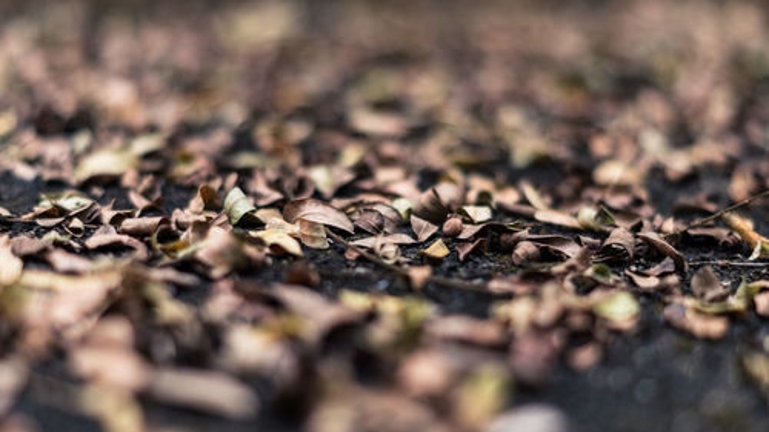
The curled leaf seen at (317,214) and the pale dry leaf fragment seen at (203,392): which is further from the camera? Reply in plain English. For the curled leaf seen at (317,214) versus the pale dry leaf fragment seen at (203,392), the deeper object is the curled leaf.
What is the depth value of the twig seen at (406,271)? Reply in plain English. From where the picture was taken, the twig seen at (406,271) is about 426 millimeters away.
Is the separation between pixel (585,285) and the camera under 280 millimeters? No
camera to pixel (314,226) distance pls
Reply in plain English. The z-distance from the camera to pixel (314,226) is 459 millimeters.
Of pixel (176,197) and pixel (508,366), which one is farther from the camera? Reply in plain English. Depth comparison of pixel (508,366) and pixel (176,197): the farther is pixel (176,197).
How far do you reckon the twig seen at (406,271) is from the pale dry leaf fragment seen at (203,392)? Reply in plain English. The vector from the twig seen at (406,271) to the pale dry leaf fragment seen at (203,392) has a length of 109 millimeters.
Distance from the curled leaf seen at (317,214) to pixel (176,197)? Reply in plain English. The Euclidean distance from pixel (176,197) to the curled leaf seen at (317,214) measures 87 millimeters.
